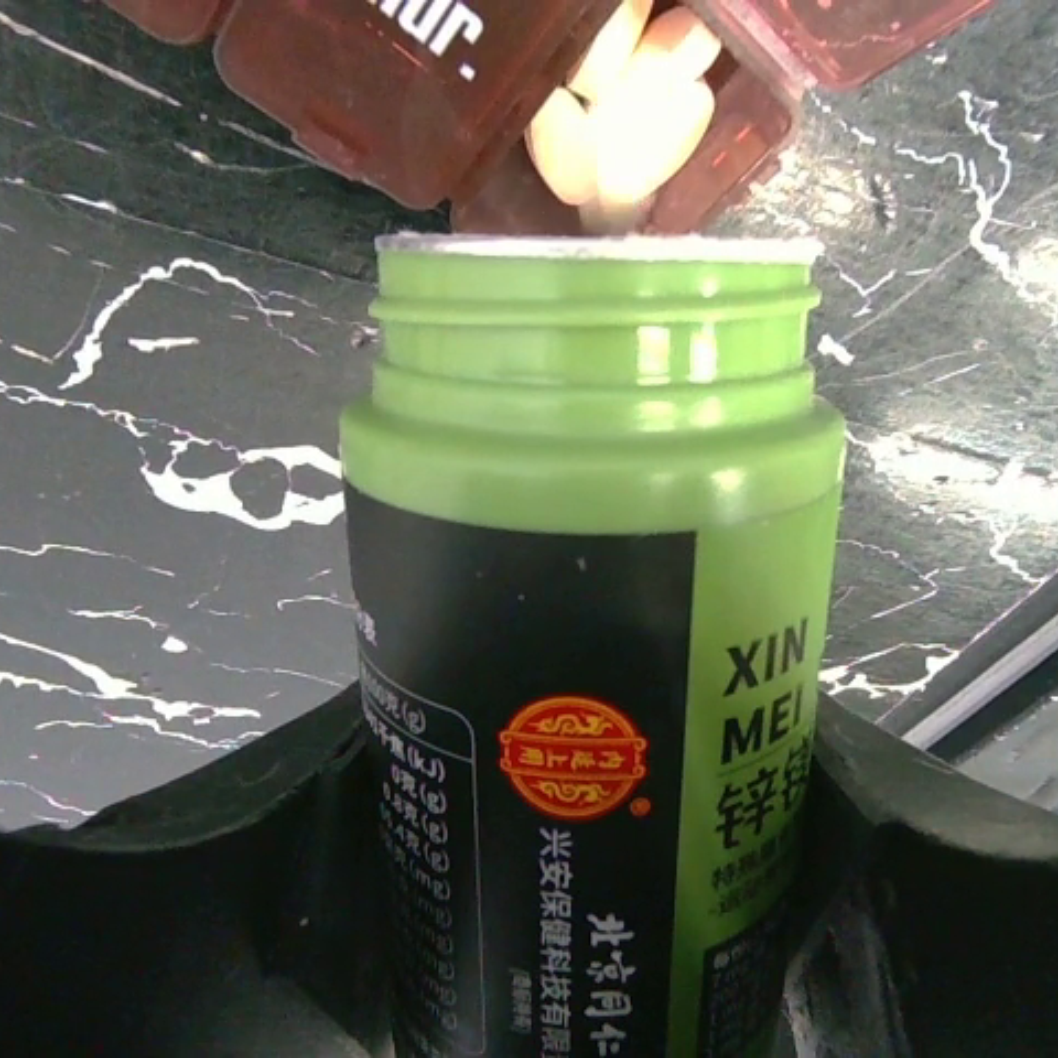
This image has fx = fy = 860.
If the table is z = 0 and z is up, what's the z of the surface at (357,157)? 23mm.
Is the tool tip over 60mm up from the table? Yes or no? No.
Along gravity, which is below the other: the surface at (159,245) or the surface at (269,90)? The surface at (159,245).
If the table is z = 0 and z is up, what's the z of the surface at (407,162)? 23mm.
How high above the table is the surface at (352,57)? 23mm.
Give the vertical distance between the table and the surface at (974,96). 0mm.
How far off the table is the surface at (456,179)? 22mm.
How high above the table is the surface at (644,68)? 16mm.
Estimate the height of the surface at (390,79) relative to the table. 23mm.
